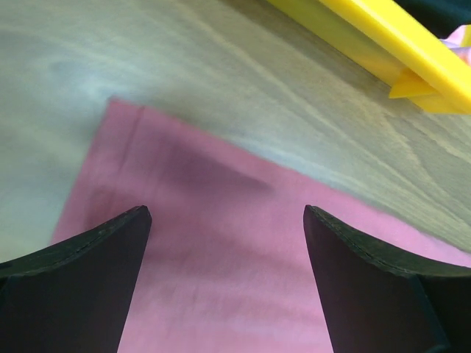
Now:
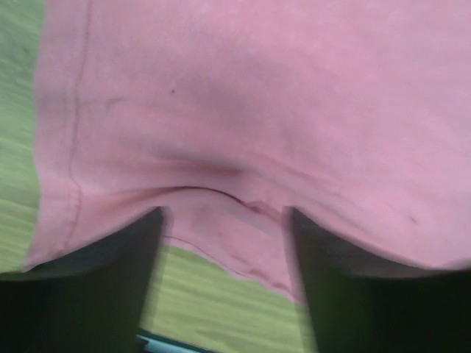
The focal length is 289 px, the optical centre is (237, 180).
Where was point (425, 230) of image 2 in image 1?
out of view
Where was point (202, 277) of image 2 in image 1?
out of view
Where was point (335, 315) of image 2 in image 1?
on the gripper
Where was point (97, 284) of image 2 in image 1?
on the gripper
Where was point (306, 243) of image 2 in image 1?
on the gripper
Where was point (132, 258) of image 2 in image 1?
on the gripper
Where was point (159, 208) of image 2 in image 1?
on the gripper
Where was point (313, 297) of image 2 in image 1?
on the gripper
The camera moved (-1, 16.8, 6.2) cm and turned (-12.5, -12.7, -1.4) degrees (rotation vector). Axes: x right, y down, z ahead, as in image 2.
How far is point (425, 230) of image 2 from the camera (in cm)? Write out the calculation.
Same point in image 1: out of view, so can't triangulate
Depth by eye ≈ 21.6 cm
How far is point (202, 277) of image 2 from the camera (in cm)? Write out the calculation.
Same point in image 1: out of view, so can't triangulate
Depth by eye ≈ 22.1 cm
